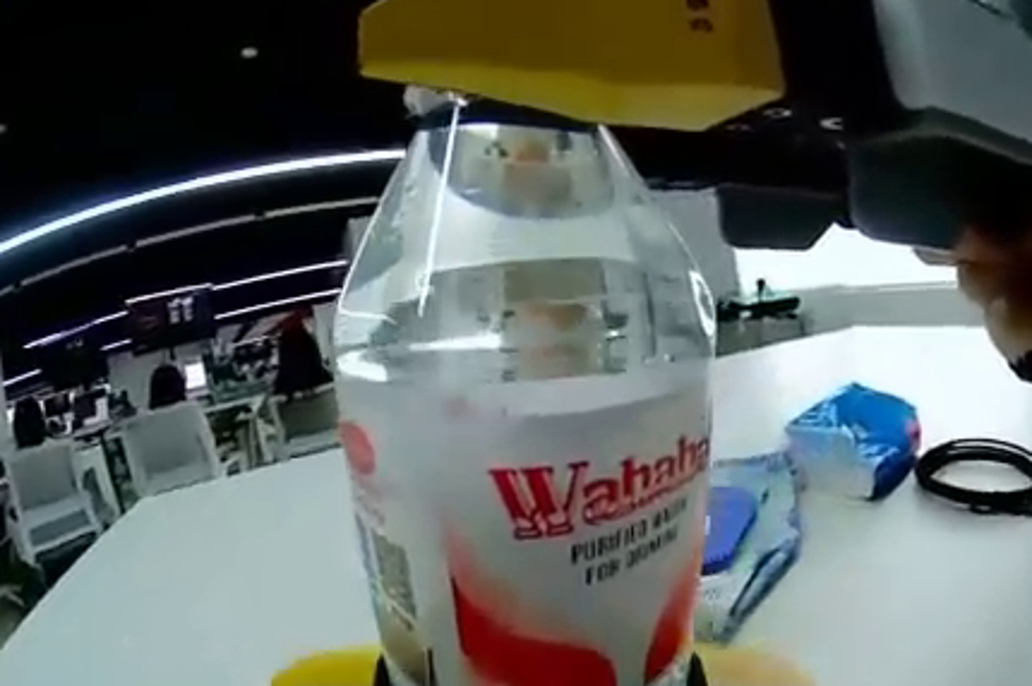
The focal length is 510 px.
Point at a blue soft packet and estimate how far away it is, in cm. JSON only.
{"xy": [855, 440], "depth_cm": 34.9}
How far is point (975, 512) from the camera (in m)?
0.270
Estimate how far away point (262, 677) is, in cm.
22.7
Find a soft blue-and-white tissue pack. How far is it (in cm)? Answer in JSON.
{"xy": [738, 579], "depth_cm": 25.2}
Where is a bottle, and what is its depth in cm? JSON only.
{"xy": [524, 320], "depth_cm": 5.9}
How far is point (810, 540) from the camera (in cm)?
30.4
